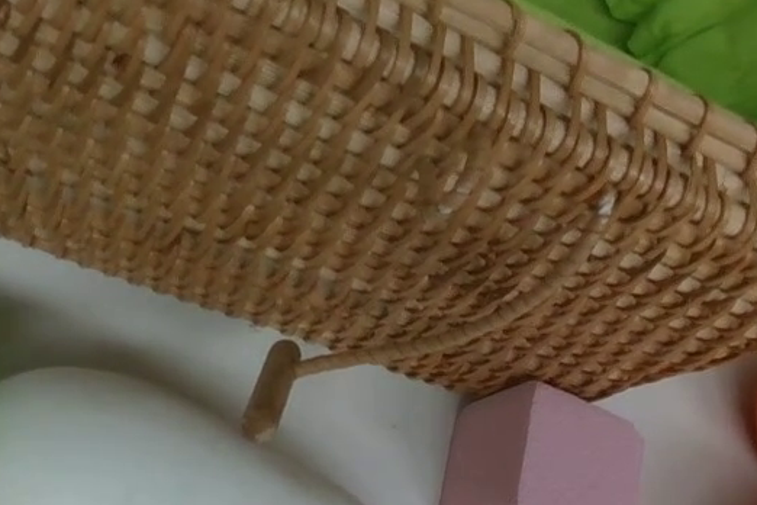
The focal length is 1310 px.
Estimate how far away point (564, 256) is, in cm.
27.5
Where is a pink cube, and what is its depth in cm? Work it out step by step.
Position in the image: (537, 499)
Endpoints: (449, 457), (638, 495)
Size in pixels = √((638 - 449)² + (495 - 457)²) = 193 px
Actual size ≈ 4.9 cm
Distance from the camera = focal length × actual size / size in pixels = 1310 × 4.9 / 193 = 33.3 cm
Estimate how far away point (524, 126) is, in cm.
23.9
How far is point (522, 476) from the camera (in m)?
0.33
